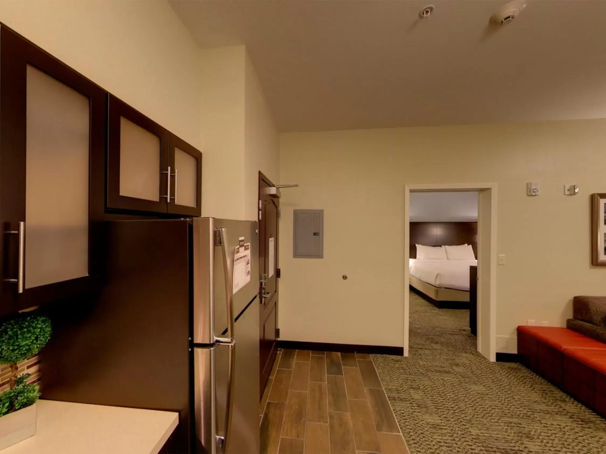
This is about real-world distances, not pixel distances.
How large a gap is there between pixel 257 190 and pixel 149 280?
1354mm

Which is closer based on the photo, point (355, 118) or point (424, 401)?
point (424, 401)

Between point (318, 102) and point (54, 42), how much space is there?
83.1 inches

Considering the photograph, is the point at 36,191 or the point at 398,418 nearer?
the point at 36,191

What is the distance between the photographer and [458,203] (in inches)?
259

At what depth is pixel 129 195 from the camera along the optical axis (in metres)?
1.03

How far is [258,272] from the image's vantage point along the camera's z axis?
5.73 ft

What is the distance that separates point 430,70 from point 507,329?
301cm

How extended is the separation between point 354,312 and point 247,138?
246cm

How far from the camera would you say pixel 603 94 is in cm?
253

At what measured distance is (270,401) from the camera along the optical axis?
2.24 m

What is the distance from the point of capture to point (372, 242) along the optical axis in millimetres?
3266

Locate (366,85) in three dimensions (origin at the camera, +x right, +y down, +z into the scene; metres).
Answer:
(0.56, -1.27, 2.31)

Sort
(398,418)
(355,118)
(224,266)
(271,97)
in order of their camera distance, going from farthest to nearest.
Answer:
1. (355,118)
2. (271,97)
3. (398,418)
4. (224,266)

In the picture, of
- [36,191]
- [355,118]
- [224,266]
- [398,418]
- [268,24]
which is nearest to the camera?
[36,191]

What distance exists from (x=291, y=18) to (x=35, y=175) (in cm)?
161

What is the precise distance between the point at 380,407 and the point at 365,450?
482mm

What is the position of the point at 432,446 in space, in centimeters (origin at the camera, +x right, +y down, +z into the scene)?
(90, 156, 185)

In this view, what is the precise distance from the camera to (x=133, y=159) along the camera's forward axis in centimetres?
108

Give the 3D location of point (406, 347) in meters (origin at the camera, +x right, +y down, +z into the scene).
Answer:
(1.23, 1.46, 3.15)

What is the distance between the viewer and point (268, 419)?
6.67 feet

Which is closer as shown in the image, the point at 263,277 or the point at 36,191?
the point at 36,191

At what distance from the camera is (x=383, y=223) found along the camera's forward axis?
128 inches
